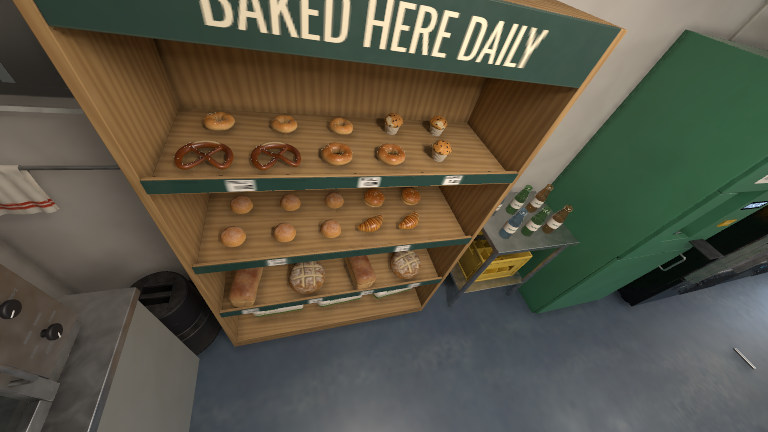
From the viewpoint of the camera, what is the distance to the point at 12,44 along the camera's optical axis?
0.632m

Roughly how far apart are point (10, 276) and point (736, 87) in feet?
7.717

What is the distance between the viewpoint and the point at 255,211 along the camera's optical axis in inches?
47.16

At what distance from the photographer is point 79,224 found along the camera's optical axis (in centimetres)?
118.9

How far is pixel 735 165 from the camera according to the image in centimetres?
111.4

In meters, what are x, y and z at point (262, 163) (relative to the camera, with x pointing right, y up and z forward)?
(-0.368, 0.159, 0.827)

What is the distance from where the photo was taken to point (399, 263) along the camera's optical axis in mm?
1547

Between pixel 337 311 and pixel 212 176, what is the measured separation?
127.9cm

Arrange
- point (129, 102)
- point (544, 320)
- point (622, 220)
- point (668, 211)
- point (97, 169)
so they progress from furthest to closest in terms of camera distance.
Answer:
point (544, 320) → point (622, 220) → point (668, 211) → point (97, 169) → point (129, 102)

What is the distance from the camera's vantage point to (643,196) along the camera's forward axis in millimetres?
1412

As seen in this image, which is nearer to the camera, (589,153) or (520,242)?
(520,242)

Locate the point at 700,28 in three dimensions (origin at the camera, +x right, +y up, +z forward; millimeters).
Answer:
(1445, 856, 1247)

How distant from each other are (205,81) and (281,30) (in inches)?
21.88

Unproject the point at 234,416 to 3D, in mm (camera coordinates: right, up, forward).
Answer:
(-756, -1014, 1380)

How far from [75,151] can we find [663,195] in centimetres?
248.6

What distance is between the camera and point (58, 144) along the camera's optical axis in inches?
36.69

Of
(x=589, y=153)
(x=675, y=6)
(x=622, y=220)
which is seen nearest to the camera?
(x=675, y=6)

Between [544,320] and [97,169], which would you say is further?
[544,320]

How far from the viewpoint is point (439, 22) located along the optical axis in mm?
564

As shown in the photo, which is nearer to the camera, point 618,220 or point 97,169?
point 97,169

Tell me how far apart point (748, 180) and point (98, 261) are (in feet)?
9.789

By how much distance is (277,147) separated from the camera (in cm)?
87.4

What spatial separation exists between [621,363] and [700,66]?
6.394 feet
